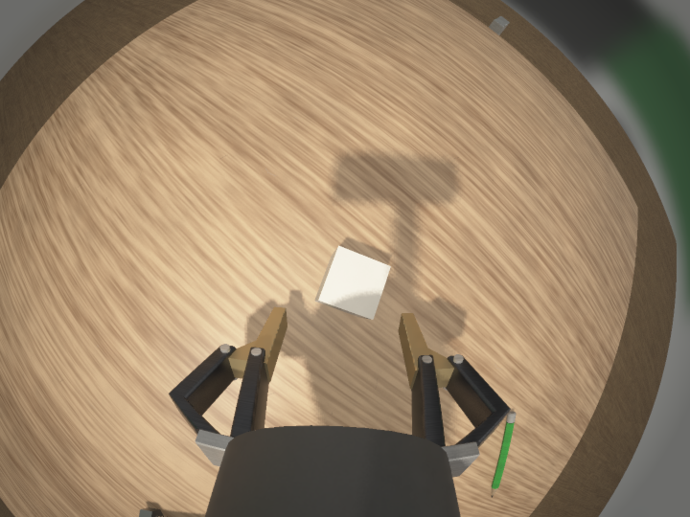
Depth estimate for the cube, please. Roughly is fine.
approximately 15 cm
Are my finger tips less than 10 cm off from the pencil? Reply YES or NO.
NO
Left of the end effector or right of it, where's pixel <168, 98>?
left
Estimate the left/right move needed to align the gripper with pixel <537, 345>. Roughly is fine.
18 cm right
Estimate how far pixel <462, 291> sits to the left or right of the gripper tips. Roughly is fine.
9 cm right
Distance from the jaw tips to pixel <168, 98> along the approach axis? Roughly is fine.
approximately 10 cm
